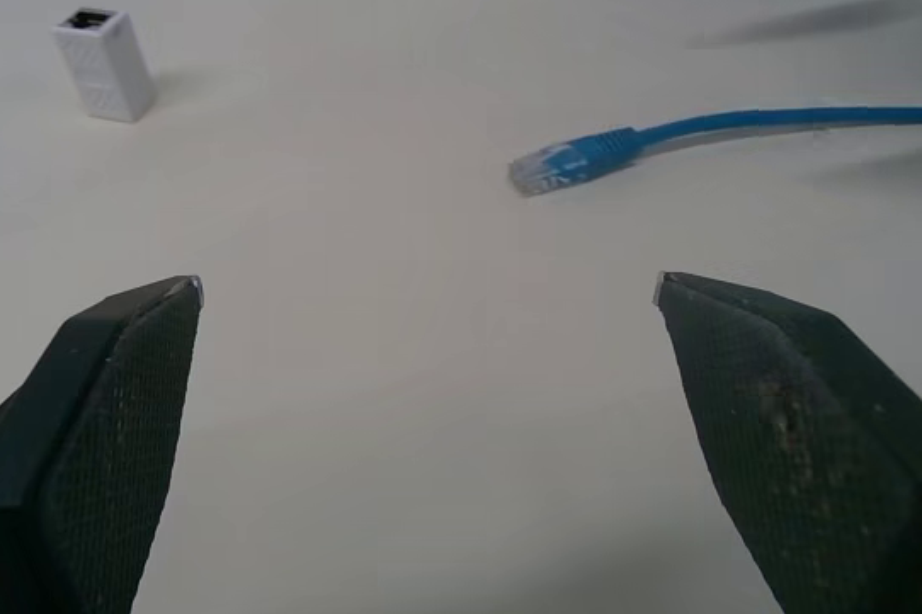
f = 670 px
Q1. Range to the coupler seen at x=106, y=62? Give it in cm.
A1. 21.9cm

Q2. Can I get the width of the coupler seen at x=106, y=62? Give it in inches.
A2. 1.0in

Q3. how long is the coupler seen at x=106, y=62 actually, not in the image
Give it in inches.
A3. 1.6in

